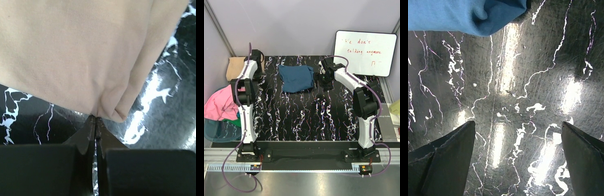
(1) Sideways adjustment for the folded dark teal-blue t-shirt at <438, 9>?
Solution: left 0.062 meters
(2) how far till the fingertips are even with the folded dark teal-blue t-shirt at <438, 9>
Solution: 0.067 meters
